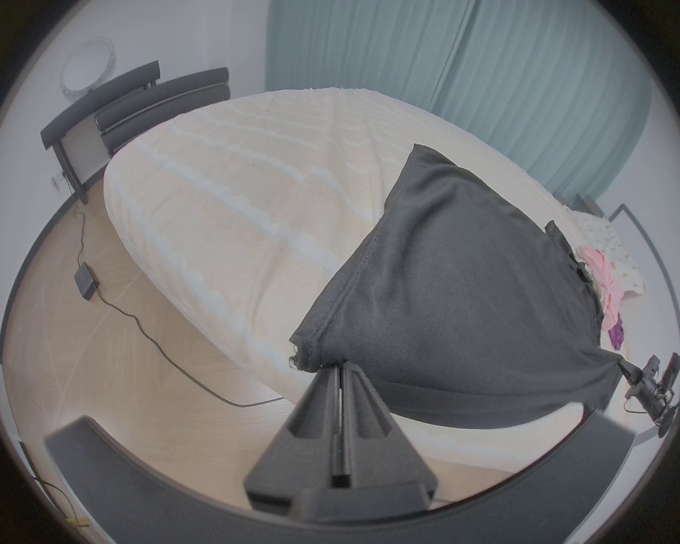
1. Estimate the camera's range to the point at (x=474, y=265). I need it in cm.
Depth: 17 cm.
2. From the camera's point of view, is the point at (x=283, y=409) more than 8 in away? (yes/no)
Yes
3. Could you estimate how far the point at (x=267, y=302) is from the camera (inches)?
It's about 5 in away.
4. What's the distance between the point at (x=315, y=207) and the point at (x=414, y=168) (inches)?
It comes to 7 in.
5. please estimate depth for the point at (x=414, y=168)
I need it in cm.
About 24 cm from the camera.
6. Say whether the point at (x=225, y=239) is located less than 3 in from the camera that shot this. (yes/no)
No
